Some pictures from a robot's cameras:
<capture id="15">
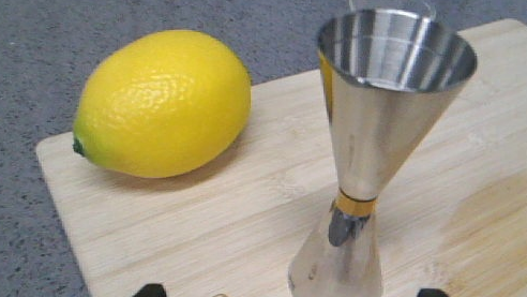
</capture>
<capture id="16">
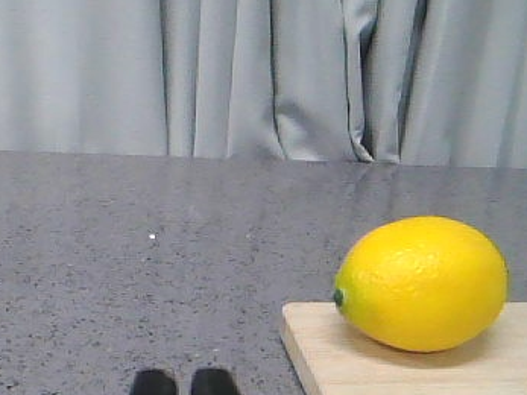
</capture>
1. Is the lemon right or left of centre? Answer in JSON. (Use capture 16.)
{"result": "right"}
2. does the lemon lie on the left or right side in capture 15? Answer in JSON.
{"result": "left"}
